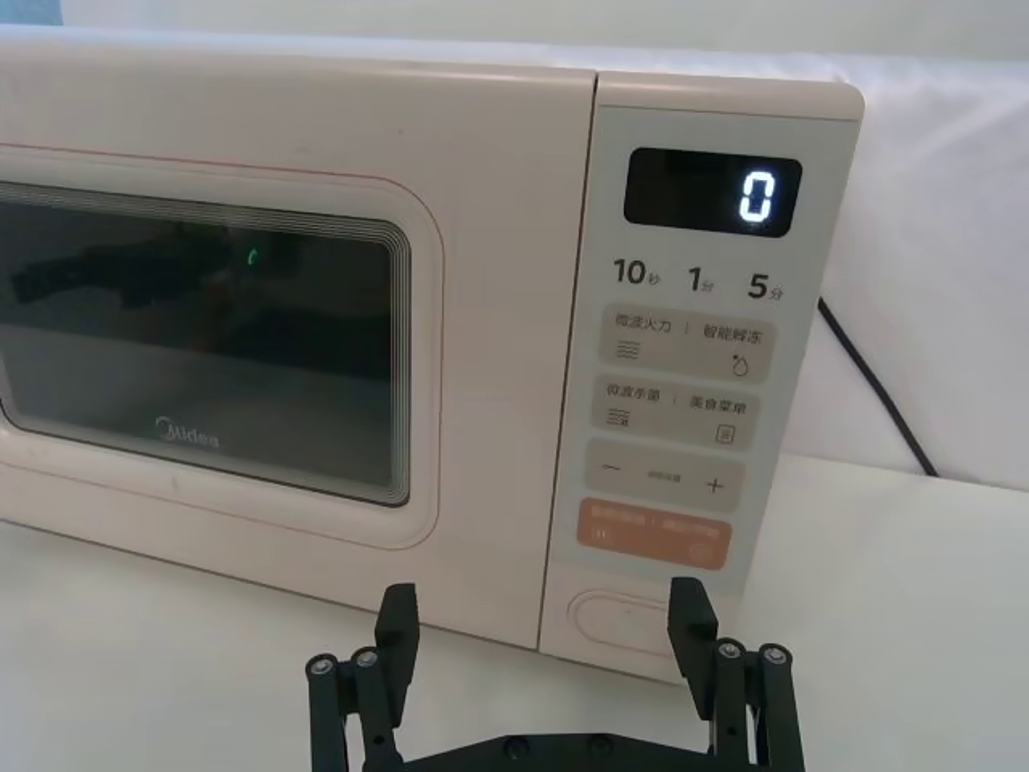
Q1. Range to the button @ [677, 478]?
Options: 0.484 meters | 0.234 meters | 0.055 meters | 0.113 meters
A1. 0.234 meters

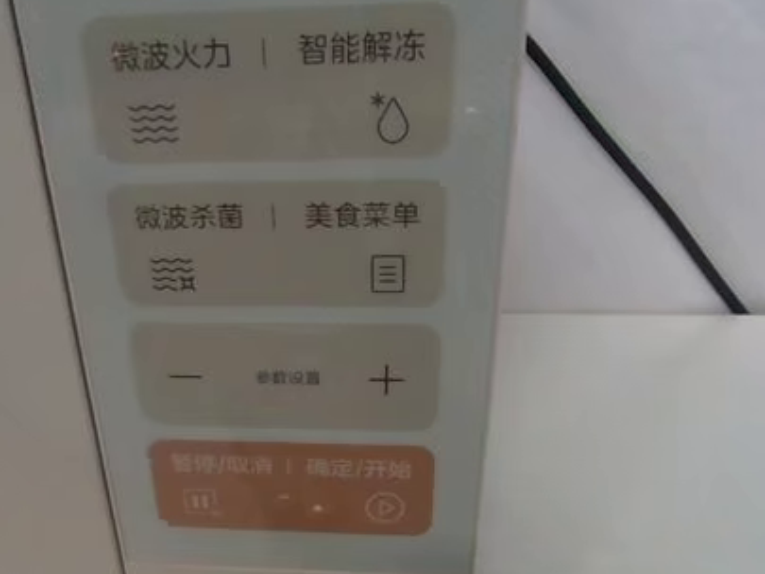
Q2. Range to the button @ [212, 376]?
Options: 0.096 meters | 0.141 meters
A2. 0.141 meters

